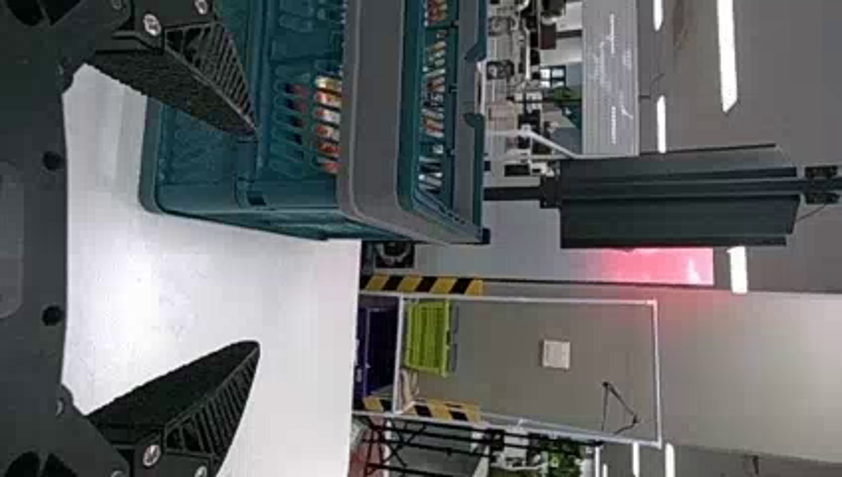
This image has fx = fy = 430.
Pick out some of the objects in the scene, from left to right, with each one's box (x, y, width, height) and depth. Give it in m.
1. teal plastic crate: [141, 0, 342, 242]; 0.333 m
2. green plastic crate: [403, 300, 48, 78]; 1.976 m

